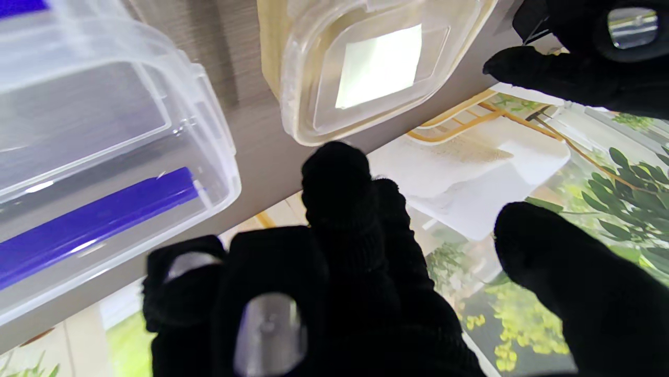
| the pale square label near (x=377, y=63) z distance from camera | 18.7 cm. |
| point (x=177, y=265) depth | 6.2 cm. |
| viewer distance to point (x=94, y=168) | 18.6 cm. |
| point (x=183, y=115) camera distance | 19.1 cm. |
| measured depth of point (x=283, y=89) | 15.7 cm. |
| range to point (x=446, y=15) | 18.8 cm. |
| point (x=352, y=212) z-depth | 6.6 cm. |
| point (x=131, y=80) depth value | 15.6 cm. |
